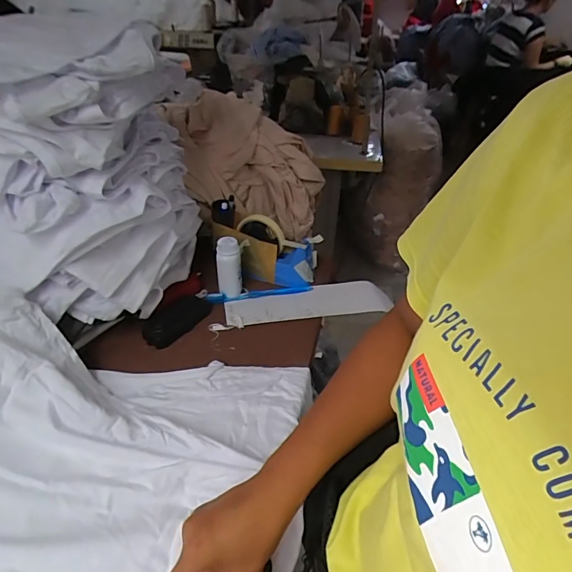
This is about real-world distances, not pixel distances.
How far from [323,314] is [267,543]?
396 mm

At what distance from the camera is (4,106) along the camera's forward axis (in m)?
0.41

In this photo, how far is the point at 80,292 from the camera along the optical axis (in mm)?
544

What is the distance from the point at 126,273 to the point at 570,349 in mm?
508

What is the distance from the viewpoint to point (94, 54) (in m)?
0.47

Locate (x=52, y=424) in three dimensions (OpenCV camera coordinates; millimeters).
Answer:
(-256, 151, 459)

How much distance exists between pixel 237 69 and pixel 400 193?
854 mm

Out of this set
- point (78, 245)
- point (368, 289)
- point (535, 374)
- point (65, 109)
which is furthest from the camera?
point (368, 289)

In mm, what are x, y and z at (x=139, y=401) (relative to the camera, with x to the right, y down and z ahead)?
(-187, 147, 534)

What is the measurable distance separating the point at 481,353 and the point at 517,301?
30 mm

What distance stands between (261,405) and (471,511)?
0.38 m

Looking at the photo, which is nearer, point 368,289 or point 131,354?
point 131,354

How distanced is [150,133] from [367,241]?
148.5 cm

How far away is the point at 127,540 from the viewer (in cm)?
40.4

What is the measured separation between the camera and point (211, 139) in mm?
775

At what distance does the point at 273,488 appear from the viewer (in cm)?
34.8

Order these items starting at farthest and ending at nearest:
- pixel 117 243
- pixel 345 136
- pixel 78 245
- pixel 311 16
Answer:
pixel 311 16
pixel 345 136
pixel 117 243
pixel 78 245

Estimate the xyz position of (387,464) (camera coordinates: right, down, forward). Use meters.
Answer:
(0.083, 0.147, 0.345)

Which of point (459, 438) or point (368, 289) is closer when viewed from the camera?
point (459, 438)

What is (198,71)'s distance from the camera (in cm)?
187.5

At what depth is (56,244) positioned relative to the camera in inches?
19.88

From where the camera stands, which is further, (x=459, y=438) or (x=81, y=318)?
(x=81, y=318)

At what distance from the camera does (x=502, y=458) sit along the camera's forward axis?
184 mm
